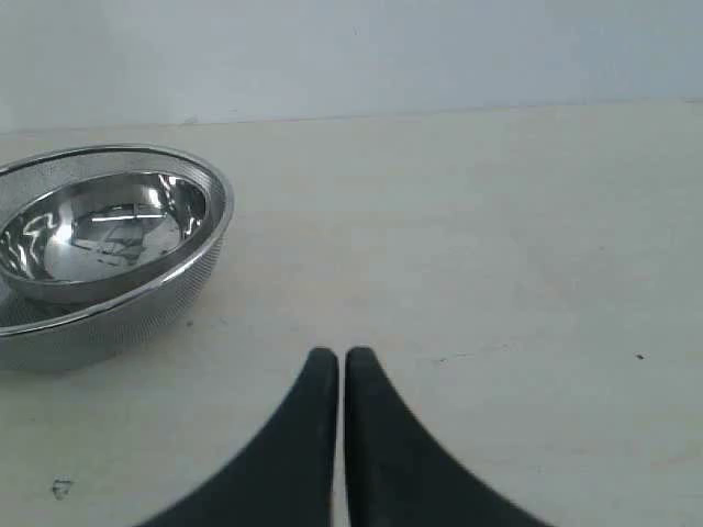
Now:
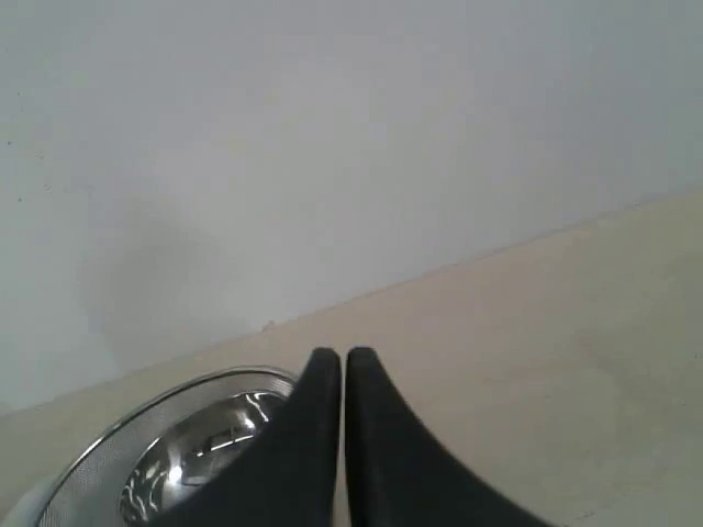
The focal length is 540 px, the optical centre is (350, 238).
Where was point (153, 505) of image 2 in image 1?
[34, 257]
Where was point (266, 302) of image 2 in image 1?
[194, 92]
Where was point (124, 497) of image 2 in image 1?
[3, 242]
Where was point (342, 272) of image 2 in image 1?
[285, 85]
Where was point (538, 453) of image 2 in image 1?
[436, 299]
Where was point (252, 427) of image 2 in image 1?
[158, 207]
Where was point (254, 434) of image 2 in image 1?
[160, 215]
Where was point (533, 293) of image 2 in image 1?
[471, 160]
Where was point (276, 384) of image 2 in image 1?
[193, 174]
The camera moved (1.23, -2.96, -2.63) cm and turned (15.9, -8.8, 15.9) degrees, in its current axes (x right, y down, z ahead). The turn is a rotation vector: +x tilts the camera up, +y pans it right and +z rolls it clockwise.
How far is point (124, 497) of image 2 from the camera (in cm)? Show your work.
In image 1: (3, 242)
Lens distortion: small
Corrected for the turn = (3, 242) rotated by (-15.9, 8.8, -15.9) degrees = (127, 472)
Parallax in y = 472 - 497 = -25 px
Pixels from centre = 472 - 238 = 234 px
Depth = (focal length · move down - pixels from centre · move ahead) / parallax = (540 · (-2.96) - 234 · (-2.63)) / (-25) = (-1598.4 - (-615.42)) / (-25) = -982.98 / (-25) = 39.3 cm
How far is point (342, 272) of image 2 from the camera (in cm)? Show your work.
In image 1: (285, 85)
Lens distortion: small
Corrected for the turn = (285, 85) rotated by (-15.9, 8.8, -15.9) degrees = (351, 249)
Parallax in y = 249 - 272 = -23 px
Pixels from centre = 249 - 238 = 11 px
Depth = (focal length · move down - pixels from centre · move ahead) / parallax = (540 · (-2.96) - 11 · (-2.63)) / (-23) = (-1598.4 - (-28.93)) / (-23) = -1569.47 / (-23) = 68.2 cm
